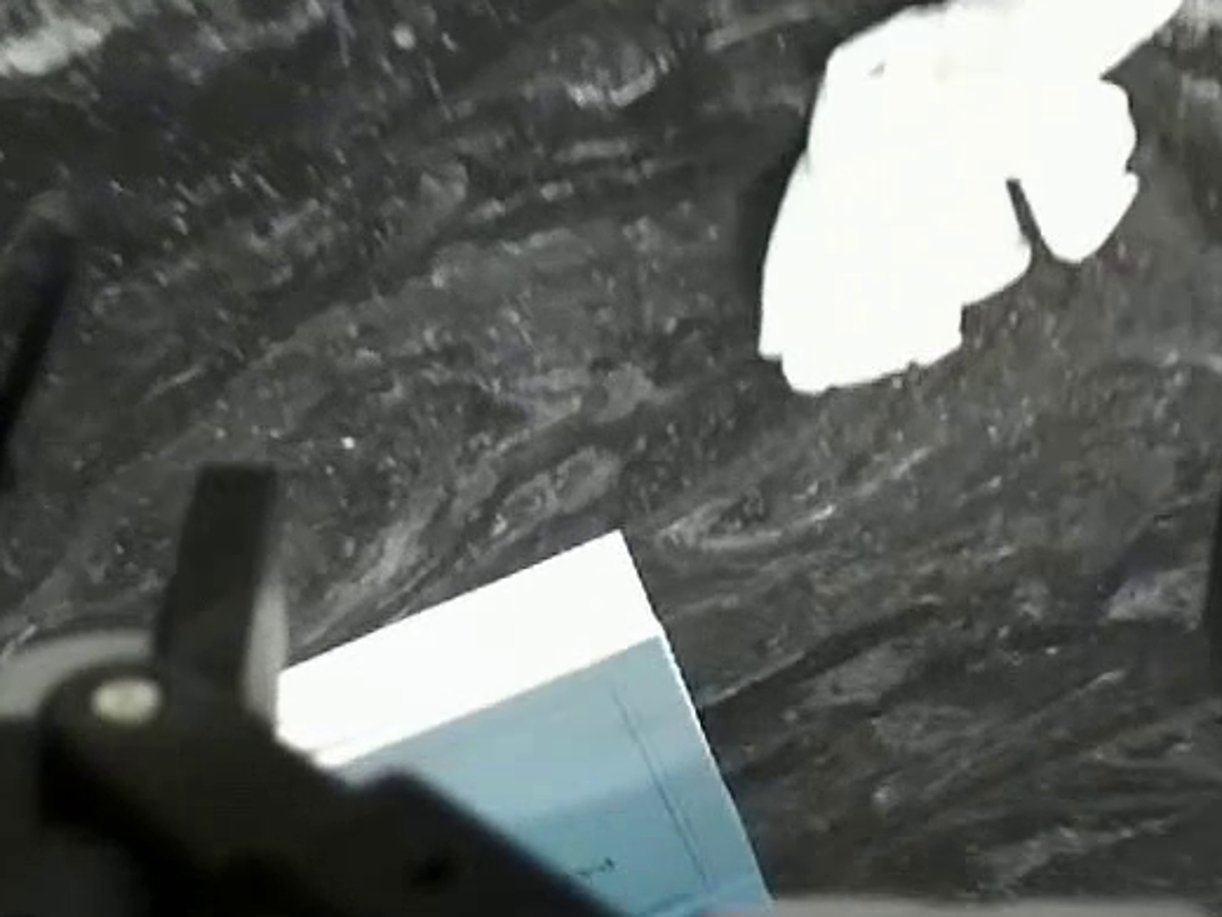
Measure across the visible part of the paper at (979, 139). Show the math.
Physical size ~ 5.3 cm
Opposite edges: (928, 6), (1029, 267)
Apparent size = sqrt((1029 - 928)**2 + (267 - 6)**2) = 280 px
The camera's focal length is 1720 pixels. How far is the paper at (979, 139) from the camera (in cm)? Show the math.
Distance = focal length * physical size / apparent size = 1720 * 5.3 / 280 = 32.6 cm
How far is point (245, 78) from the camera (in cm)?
29.0
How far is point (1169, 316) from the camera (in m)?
0.413
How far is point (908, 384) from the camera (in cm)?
40.5
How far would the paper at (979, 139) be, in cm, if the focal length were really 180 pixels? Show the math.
Distance = focal length * physical size / apparent size = 180 * 5.3 / 280 = 3.4 cm
